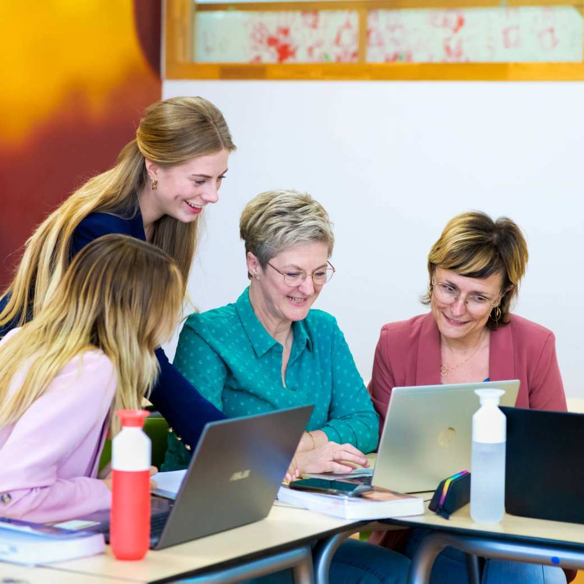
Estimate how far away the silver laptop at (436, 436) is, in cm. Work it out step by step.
Edges: (387, 406), (514, 406)
Physical size ≈ 23.8 cm
Size in pixels = 514 - 387 = 127 px
Focal length ≈ 1980 px
Depth = focal length × physical size / size in pixels = 1980 × 23.8 / 127 = 371.1 cm
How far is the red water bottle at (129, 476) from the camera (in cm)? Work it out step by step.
Edges: (129, 409), (129, 560)
Physical size ≈ 24.6 cm
Size in pixels = 560 - 409 = 151 px
Depth = focal length × physical size / size in pixels = 1980 × 24.6 / 151 = 322.6 cm
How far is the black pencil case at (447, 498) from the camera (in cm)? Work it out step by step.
Edges: (428, 508), (470, 475)
Physical size ≈ 9.8 cm
Size in pixels = √((470 - 428)² + (508 - 475)²) = 53 px
Depth = focal length × physical size / size in pixels = 1980 × 9.8 / 53 = 366.1 cm
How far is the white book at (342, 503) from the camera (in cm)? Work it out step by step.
Edges: (277, 501), (425, 508)
Physical size ≈ 26.8 cm
Size in pixels = √((425 - 277)² + (508 - 501)²) = 148 px
Depth = focal length × physical size / size in pixels = 1980 × 26.8 / 148 = 358.5 cm
